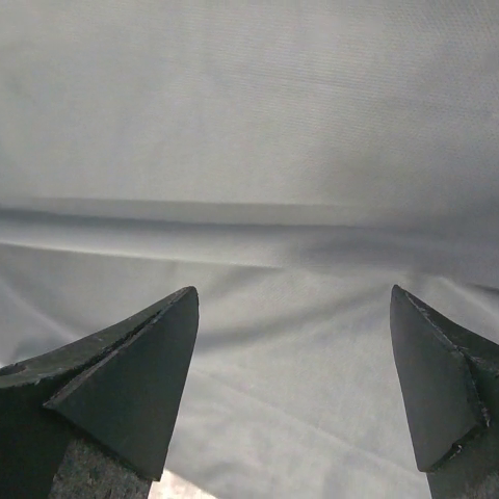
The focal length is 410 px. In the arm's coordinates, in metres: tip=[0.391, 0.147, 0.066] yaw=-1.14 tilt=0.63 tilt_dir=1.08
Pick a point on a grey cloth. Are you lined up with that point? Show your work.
Grey cloth: pixel (290, 158)
Where the gripper would land if lowered straight down: (338, 250)
Offset right in the image ≈ -0.024 m
Offset up in the image ≈ 0.042 m
Image right, in the arm's axes = (cos(yaw), sin(yaw)) = (cos(-1.14), sin(-1.14)) = (0.418, -0.909)
Image up, in the arm's axes = (-sin(yaw), cos(yaw)) = (0.909, 0.418)
Move = offset right × image right + offset up × image up = -0.024 × (0.418, -0.909) + 0.042 × (0.909, 0.418) = (0.028, 0.039) m
Target = tip + move = (0.391, 0.147) + (0.028, 0.039) = (0.419, 0.186) m
Distance to move = √(0.028² + 0.039²) = 0.048 m
Lined up (within 0.02 m)? 0.048 ≥ 0.02, so no
